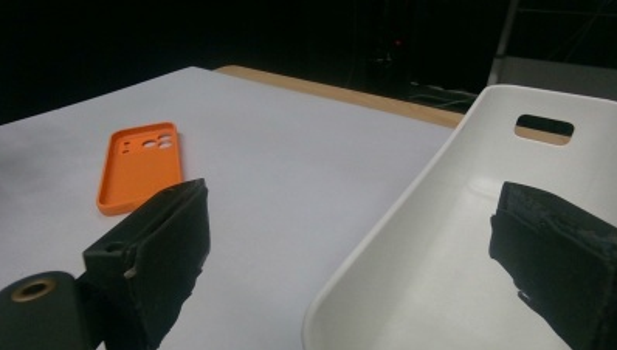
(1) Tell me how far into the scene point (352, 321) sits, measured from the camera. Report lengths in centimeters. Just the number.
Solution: 14.8
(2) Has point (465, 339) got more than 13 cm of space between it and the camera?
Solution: Yep.
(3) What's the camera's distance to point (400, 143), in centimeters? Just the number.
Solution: 39.2
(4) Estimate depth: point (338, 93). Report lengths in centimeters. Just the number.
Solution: 57.6
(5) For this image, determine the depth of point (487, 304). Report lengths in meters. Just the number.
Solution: 0.212
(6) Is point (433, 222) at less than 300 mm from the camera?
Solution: Yep.
